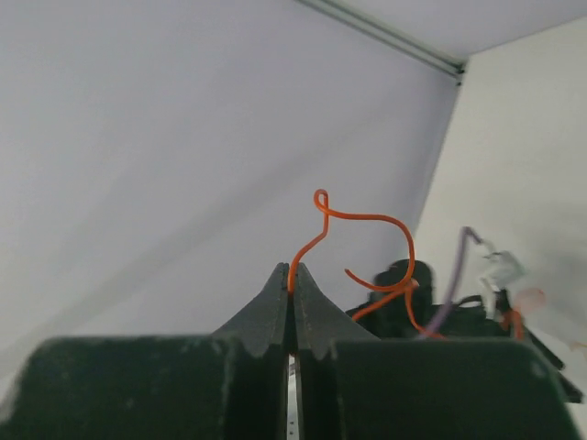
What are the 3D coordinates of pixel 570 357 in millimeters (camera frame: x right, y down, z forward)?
(383, 183, 491)

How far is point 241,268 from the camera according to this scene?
31.82 inches

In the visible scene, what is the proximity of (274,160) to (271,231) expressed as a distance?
0.519 feet

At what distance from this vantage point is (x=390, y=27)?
78.1 centimetres

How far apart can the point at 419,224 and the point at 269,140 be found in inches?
15.71

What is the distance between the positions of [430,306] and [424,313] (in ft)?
0.038

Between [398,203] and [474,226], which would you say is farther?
[398,203]

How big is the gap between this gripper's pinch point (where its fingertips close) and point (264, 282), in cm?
69.7

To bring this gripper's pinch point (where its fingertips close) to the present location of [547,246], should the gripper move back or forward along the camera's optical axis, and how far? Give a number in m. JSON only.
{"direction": "forward", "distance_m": 0.406}

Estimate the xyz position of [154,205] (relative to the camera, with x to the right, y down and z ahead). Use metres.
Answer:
(-0.283, -0.039, 0.722)

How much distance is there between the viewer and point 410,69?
84.7cm

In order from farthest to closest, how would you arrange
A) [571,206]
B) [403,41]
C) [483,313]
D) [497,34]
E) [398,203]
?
1. [398,203]
2. [403,41]
3. [497,34]
4. [571,206]
5. [483,313]

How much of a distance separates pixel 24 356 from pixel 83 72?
55.8 centimetres

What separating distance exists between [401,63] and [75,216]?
2.556 ft

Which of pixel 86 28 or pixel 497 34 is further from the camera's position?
pixel 497 34

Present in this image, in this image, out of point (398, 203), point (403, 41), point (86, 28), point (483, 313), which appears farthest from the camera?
point (398, 203)

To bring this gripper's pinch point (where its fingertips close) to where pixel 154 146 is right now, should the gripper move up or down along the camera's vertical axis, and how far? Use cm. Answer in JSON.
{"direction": "up", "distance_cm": 17.3}

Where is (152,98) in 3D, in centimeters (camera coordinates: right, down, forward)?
(-27.3, -24.4, 68.5)

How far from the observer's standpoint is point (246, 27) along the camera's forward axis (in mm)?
713

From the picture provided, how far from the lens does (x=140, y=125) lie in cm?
68.7

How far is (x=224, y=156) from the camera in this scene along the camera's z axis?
0.747 m

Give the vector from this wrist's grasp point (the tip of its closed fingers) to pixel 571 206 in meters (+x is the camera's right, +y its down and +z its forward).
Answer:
(0.420, -0.045, 0.385)

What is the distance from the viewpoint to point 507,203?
2.091 feet

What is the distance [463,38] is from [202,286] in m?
0.771

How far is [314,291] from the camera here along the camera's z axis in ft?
0.347

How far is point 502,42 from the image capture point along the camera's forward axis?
72.5 cm
